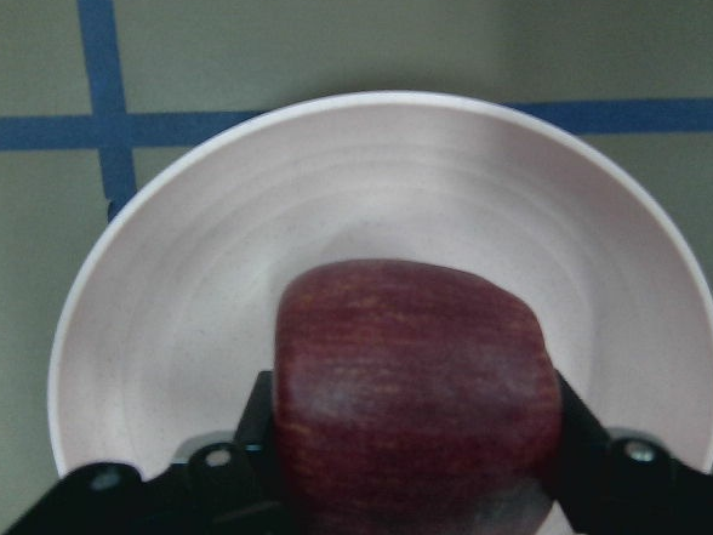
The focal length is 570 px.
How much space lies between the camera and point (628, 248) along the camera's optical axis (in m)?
0.158

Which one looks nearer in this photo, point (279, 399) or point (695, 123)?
point (279, 399)

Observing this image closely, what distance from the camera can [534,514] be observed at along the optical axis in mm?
122

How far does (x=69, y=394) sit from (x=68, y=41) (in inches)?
3.92

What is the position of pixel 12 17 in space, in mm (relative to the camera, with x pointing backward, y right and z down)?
(-158, -95, -69)

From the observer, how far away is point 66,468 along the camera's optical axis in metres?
0.166

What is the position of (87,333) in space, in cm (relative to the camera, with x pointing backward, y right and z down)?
(-15.9, -7.4, 1.8)

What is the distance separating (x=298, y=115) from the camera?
141 millimetres

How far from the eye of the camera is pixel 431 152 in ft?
0.507

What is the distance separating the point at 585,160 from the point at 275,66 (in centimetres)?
8.9

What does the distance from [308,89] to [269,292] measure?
62 millimetres

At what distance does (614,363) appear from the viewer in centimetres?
17.9

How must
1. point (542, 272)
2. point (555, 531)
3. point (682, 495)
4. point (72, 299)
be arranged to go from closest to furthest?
1. point (682, 495)
2. point (72, 299)
3. point (542, 272)
4. point (555, 531)

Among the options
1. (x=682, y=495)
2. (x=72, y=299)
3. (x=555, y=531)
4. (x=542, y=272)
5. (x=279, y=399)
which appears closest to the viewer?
(x=682, y=495)

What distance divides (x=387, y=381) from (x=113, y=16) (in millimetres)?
126

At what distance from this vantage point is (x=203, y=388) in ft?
0.606

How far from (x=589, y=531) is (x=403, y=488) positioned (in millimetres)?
43

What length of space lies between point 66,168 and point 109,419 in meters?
0.077

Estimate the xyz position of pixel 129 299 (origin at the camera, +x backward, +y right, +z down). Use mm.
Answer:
(-162, -64, 9)

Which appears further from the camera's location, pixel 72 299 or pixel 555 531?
pixel 555 531

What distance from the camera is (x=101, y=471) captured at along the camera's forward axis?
102mm

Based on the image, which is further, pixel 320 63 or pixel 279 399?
pixel 320 63

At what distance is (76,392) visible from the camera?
0.165m
